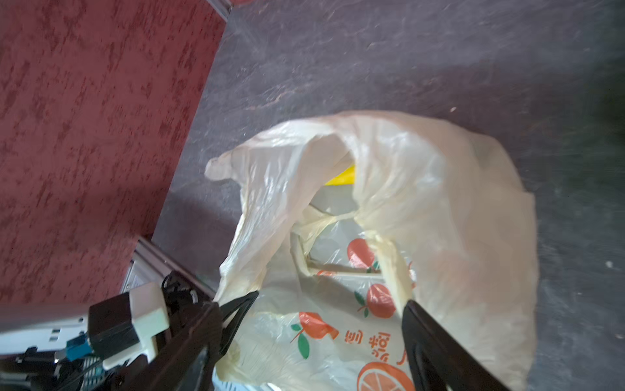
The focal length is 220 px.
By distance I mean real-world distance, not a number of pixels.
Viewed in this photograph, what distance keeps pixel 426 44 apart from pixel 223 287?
0.458 m

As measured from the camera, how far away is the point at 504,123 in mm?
296

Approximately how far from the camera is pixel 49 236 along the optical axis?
0.509 metres

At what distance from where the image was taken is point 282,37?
546mm

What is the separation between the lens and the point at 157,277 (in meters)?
0.587

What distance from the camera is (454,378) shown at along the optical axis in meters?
0.060

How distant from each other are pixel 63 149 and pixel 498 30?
0.865 m

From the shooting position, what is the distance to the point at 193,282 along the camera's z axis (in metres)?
0.515

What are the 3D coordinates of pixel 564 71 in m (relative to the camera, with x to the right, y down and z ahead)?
(0.325, -0.141, 0.278)

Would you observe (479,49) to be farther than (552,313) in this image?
Yes

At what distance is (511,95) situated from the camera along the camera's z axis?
0.299 meters

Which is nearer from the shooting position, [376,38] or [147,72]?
[376,38]

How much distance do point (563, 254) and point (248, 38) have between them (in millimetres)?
746

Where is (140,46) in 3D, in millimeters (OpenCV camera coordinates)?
(-440, -351, 572)

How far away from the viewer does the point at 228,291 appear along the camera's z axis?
0.786 ft

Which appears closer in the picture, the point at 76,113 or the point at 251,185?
the point at 251,185

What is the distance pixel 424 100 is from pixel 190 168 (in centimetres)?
58.6

